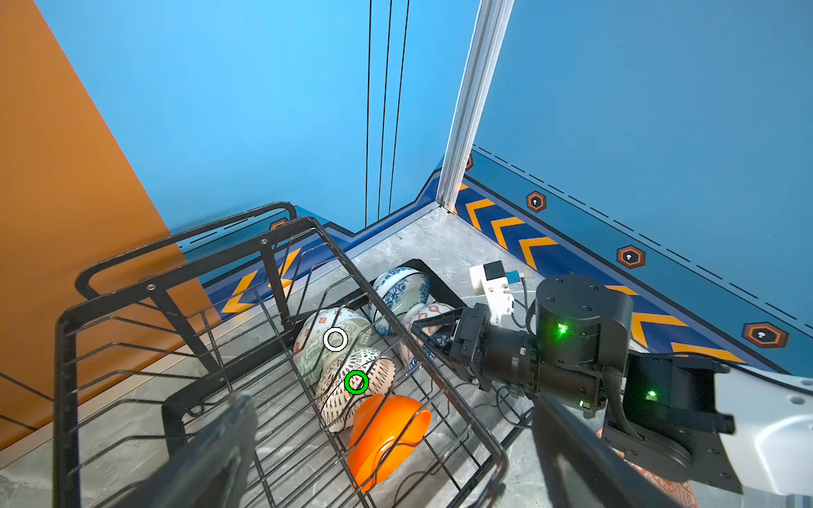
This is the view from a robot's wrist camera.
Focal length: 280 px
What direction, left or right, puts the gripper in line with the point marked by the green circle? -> Left.
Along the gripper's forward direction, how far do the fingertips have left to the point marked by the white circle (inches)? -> About 8.6 inches.
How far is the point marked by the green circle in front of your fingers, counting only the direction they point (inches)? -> About 7.1 inches.
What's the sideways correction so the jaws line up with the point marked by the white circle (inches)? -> Left 3.0 inches.
